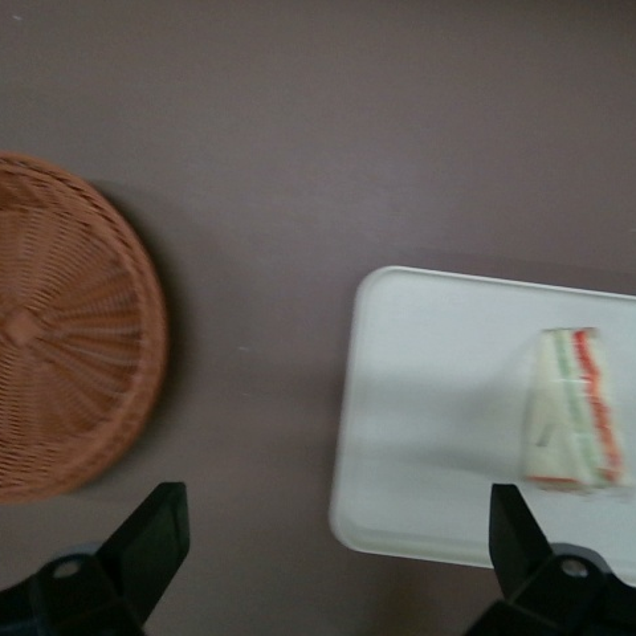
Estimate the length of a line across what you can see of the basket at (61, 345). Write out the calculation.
Physical size ≈ 26.7 cm
Opposite edges: (60, 168), (60, 492)
Apparent size = 492 - 168 = 324 px
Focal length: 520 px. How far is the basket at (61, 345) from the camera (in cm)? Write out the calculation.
Depth = focal length × physical size / apparent size = 520 × 26.7 / 324 = 42.9 cm
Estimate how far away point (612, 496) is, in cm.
47.0
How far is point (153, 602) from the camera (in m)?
0.13
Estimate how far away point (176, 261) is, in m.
0.47
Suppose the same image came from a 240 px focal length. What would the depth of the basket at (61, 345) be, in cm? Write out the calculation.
Depth = focal length × physical size / apparent size = 240 × 26.7 / 324 = 19.8 cm
